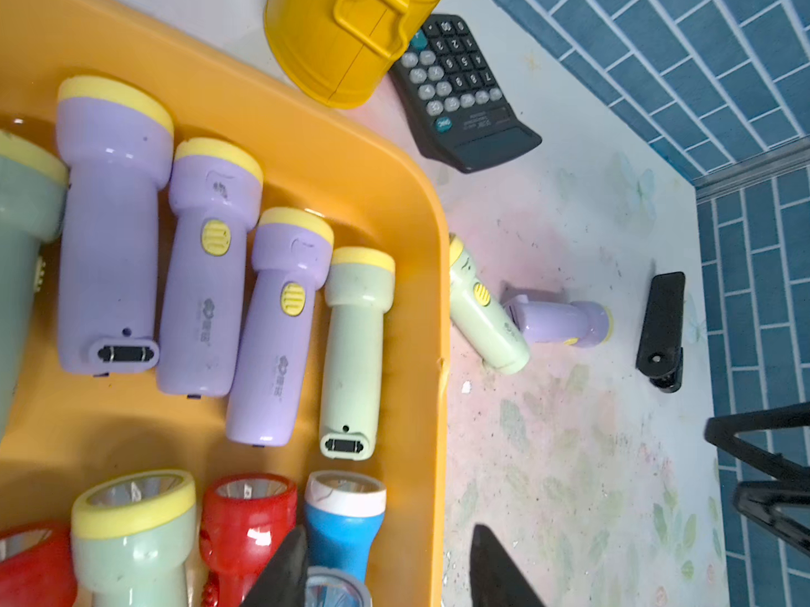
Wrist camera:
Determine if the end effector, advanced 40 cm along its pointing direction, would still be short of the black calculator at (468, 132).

No.

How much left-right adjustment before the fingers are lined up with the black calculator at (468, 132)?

Right 6.8 cm.

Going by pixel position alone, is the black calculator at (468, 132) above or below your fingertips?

Above.

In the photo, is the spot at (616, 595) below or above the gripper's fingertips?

Below.

